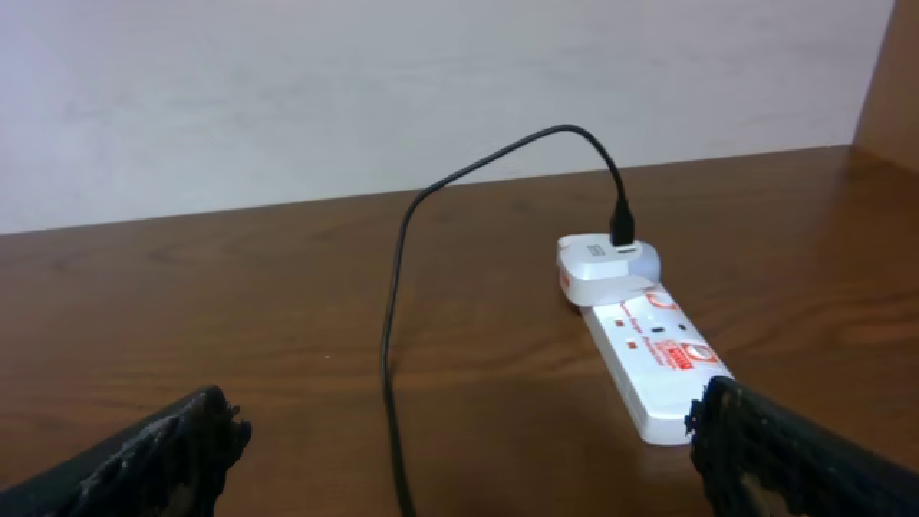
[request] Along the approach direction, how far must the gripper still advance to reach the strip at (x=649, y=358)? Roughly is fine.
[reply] about 17 cm
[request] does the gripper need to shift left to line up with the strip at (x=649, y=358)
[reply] nope
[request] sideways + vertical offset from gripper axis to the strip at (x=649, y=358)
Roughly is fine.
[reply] 12 cm right and 11 cm down
